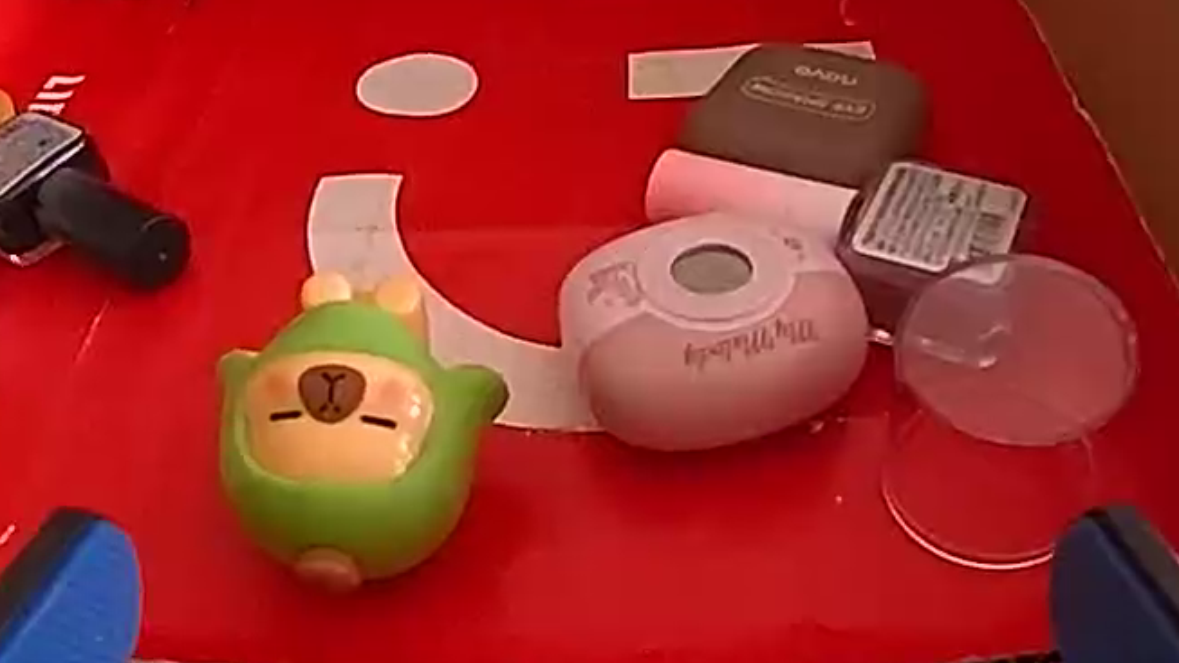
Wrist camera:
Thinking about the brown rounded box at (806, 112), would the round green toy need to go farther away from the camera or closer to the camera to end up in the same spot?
farther
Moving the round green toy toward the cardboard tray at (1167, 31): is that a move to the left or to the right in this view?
right
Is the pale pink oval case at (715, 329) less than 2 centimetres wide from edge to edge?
no
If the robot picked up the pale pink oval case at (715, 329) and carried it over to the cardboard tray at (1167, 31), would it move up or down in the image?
up
